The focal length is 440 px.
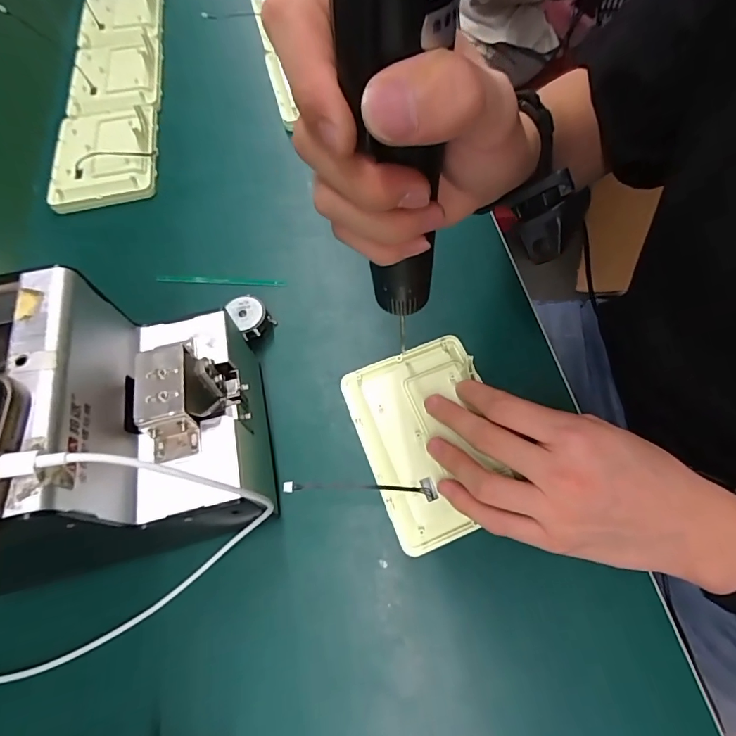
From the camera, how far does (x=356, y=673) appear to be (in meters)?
0.278

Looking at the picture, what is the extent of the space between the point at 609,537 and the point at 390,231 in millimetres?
218

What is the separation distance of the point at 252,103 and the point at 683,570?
603mm

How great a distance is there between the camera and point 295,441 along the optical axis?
0.338m

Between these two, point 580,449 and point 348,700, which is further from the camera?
point 348,700

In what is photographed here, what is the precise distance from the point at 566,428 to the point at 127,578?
11.53 inches

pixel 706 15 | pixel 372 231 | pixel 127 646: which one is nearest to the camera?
pixel 372 231

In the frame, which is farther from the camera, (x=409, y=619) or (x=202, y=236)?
(x=202, y=236)

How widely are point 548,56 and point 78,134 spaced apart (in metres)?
0.790

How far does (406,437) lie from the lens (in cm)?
31.0

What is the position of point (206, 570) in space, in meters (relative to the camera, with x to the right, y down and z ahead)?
(-0.102, 0.130, 0.302)

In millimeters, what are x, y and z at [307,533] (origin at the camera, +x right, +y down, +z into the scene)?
(-39, 110, 306)

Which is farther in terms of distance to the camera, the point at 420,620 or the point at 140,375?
the point at 420,620

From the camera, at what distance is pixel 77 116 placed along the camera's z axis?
0.498 metres

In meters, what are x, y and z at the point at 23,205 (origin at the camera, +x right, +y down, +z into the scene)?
(-0.835, -0.400, 1.124)

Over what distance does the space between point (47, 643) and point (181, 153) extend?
0.439 m

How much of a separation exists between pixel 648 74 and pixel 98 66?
0.578m

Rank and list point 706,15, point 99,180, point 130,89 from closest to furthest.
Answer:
point 706,15
point 99,180
point 130,89

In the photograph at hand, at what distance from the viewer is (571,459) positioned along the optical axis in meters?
0.247

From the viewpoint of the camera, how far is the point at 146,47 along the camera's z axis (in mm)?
525

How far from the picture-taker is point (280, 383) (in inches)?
14.21

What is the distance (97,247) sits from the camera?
447 mm

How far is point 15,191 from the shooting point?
1.093 metres
